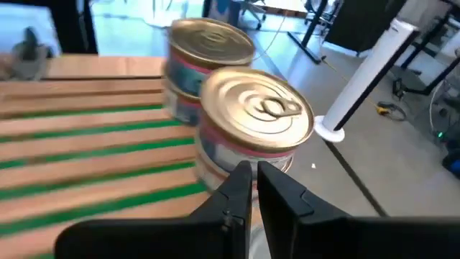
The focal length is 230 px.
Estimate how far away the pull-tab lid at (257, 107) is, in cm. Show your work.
Real span ~ 8.4 cm
Opposite edges: (205, 81), (309, 134)
Apparent span = sqrt((309 - 205)**2 + (134 - 81)**2) = 117 px
Depth = focal length * real span / apparent span = 230 * 8.4 / 117 = 16.5 cm
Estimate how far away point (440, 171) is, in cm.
201.7
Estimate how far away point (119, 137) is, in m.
0.22
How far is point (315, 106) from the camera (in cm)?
227.1
